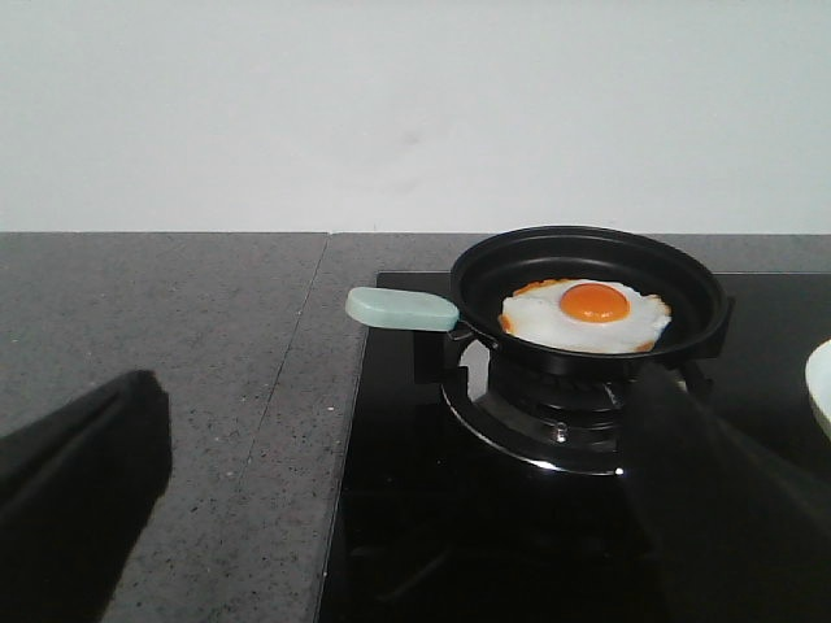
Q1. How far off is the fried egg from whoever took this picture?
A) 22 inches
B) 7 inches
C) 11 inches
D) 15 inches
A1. D)

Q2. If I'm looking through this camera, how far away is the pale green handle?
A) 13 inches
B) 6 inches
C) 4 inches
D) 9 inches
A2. A)

